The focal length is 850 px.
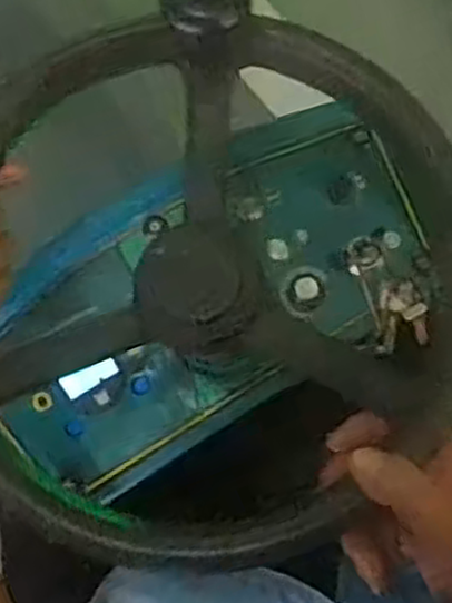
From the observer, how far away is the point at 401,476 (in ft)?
1.360

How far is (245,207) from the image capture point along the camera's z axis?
0.625 meters

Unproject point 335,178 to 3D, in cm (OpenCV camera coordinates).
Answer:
(8.0, -9.0, 62.1)

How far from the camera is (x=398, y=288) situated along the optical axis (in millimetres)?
593

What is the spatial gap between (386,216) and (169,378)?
19.6 cm

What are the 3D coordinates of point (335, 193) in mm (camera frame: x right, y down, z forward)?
(81, -80, 623)

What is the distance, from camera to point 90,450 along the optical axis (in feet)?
1.964

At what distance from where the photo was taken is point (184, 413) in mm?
595

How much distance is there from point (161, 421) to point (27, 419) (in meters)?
0.095

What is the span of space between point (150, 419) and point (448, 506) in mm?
244

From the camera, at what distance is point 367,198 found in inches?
24.29

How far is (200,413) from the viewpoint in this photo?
593mm

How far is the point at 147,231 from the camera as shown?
0.625m

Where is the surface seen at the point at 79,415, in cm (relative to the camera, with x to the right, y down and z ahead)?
(-10.4, 8.1, 60.4)

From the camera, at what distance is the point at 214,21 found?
0.462 metres
